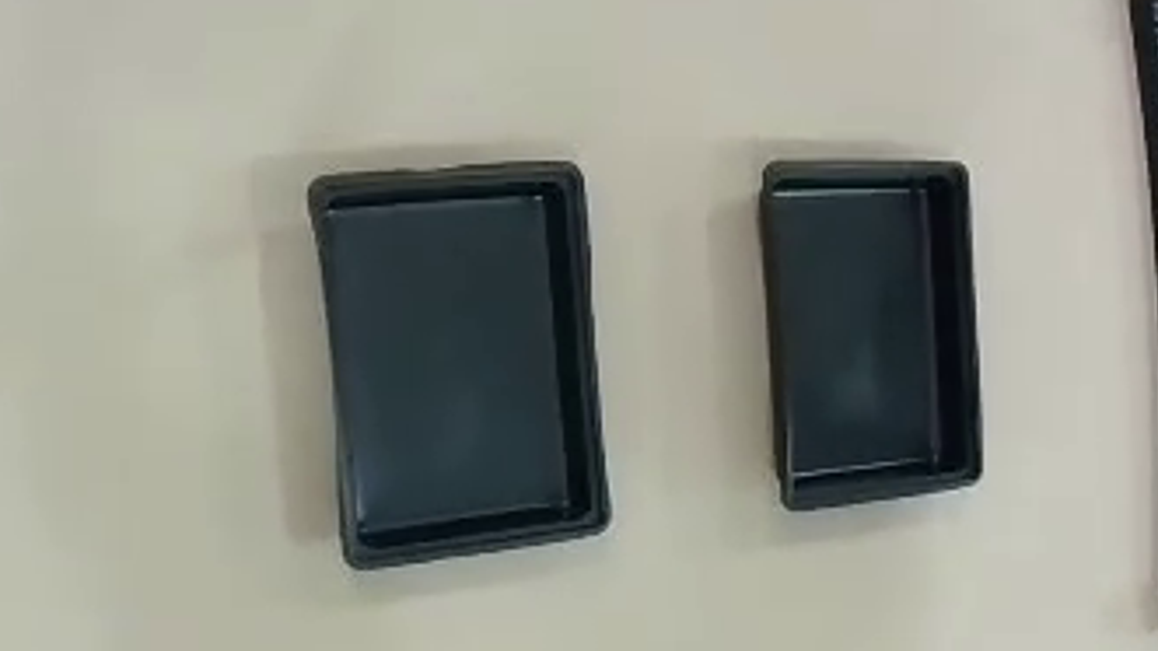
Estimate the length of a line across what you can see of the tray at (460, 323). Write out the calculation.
Real size ≈ 18.8 cm
Opposite edges: (444, 172), (480, 552)
Size in the image = √((480 − 444)² + (552 − 172)²) = 382 px
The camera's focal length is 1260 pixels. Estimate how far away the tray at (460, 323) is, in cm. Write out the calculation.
Depth = focal length × real size / size in the image = 1260 × 18.8 / 382 = 62.0 cm
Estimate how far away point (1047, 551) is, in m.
0.77
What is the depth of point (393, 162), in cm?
61.5
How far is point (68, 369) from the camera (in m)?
0.59
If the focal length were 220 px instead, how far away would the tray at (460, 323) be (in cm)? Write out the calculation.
Depth = focal length × real size / size in the image = 220 × 18.8 / 382 = 10.8 cm
